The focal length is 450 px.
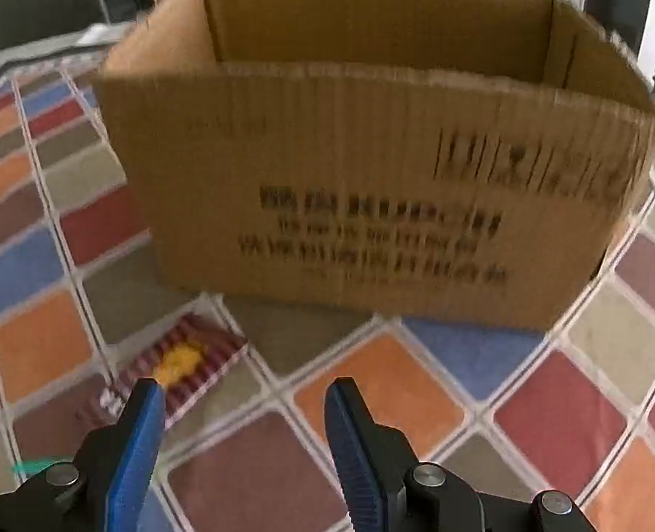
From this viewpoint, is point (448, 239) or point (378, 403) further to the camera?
point (378, 403)

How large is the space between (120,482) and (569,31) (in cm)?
28.7

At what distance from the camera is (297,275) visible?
22.9 centimetres

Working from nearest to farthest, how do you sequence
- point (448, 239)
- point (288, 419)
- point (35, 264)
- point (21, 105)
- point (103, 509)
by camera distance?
1. point (103, 509)
2. point (448, 239)
3. point (288, 419)
4. point (35, 264)
5. point (21, 105)

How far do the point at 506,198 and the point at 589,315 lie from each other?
0.459 feet

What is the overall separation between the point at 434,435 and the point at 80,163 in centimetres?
36.0

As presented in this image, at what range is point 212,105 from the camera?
15.2 centimetres

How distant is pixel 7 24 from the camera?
0.682 meters

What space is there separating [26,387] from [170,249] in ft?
0.412

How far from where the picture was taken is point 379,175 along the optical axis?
168mm

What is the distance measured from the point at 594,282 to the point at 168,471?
0.281 meters

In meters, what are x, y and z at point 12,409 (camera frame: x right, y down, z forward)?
(-0.181, 0.087, 0.207)

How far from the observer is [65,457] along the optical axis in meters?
0.193

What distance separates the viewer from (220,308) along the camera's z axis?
25.6 cm

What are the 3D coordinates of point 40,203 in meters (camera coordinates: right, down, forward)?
(-0.240, -0.055, 0.323)

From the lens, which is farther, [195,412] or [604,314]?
[604,314]

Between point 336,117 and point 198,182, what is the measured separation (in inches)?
2.76

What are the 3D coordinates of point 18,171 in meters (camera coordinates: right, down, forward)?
(-0.297, -0.096, 0.358)

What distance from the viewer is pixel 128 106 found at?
6.12 inches

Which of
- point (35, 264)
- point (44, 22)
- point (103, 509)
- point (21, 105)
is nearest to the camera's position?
point (103, 509)

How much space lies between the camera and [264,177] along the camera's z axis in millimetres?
178

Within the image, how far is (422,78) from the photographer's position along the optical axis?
0.438 feet

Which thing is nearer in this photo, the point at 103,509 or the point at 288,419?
the point at 103,509
